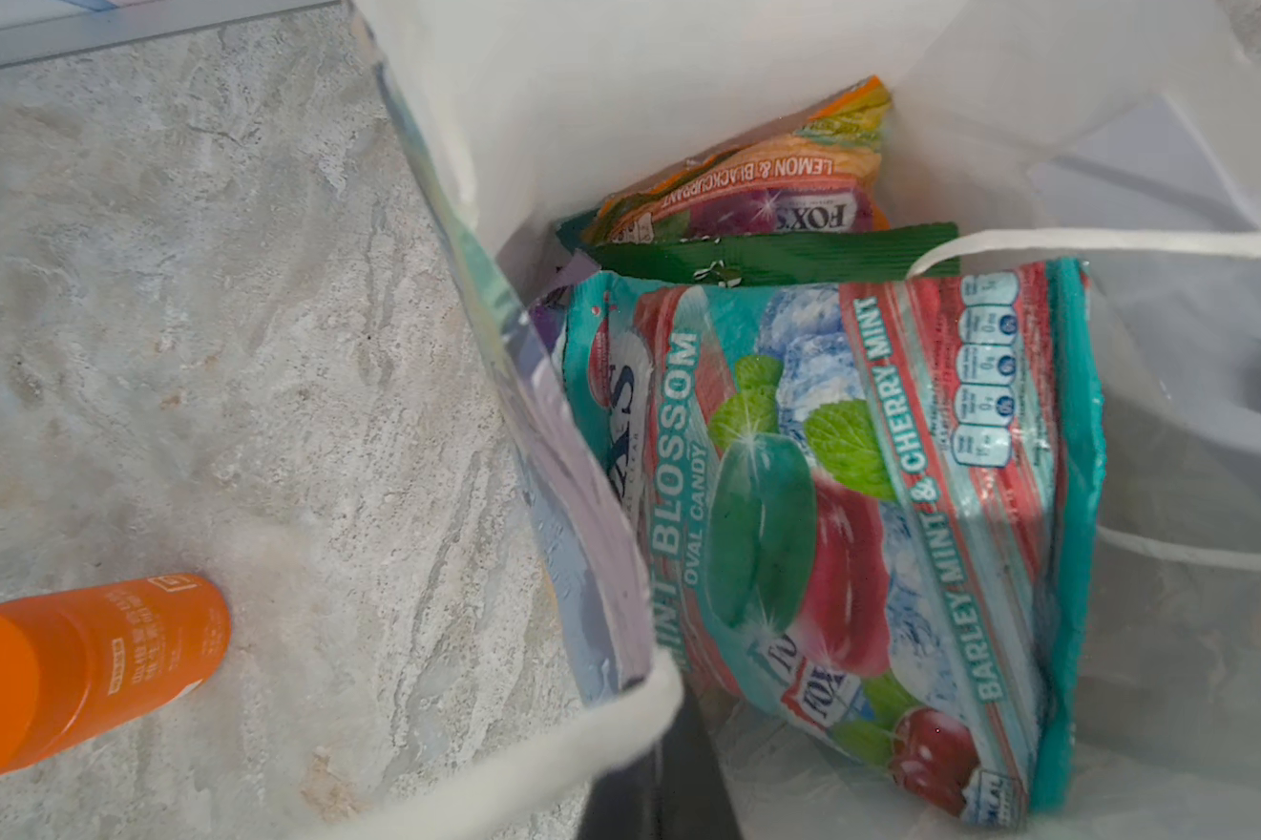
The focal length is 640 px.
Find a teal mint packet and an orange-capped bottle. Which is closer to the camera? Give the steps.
Teal mint packet: at (835, 532), depth ≈ 15.6 cm
Orange-capped bottle: at (42, 679), depth ≈ 20.7 cm
Compare the depths: 15.6 < 20.7
Answer: teal mint packet
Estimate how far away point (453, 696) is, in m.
0.311
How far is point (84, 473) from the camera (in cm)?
31.7
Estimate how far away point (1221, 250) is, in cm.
12.0
